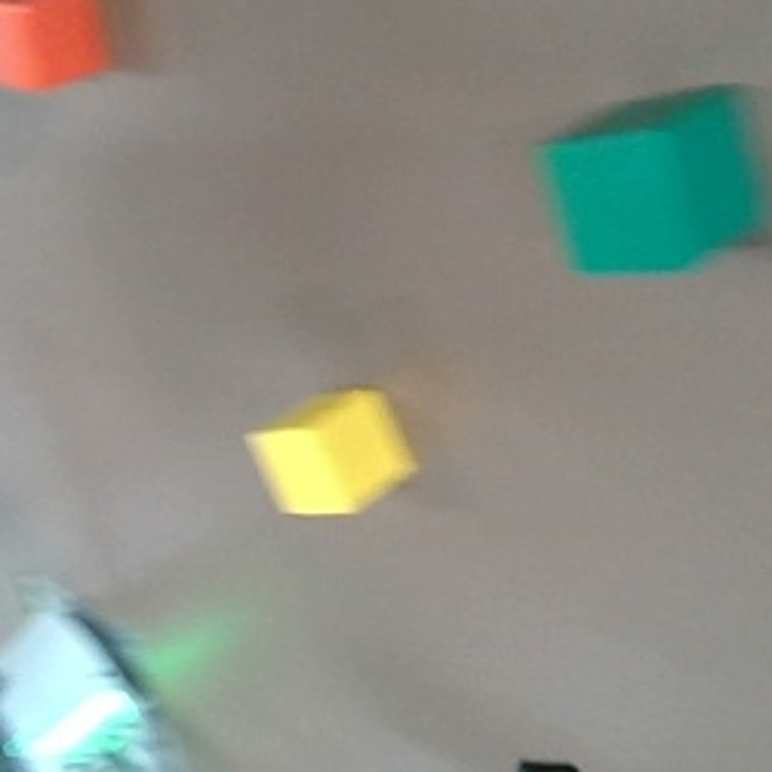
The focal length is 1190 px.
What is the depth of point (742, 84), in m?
0.40
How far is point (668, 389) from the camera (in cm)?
47.3
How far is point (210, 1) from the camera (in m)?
0.59
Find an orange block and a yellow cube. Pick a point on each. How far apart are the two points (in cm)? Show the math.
Orange block: at (38, 32), depth ≈ 64.7 cm
Yellow cube: at (330, 456), depth ≈ 59.8 cm
Difference across the image ≈ 27.5 cm
Depth difference = 64.7 - 59.8 = 4.9 cm
Distance = √(difference across the image² + depth difference²) = √(27.5² + 4.9²) = 27.9 cm
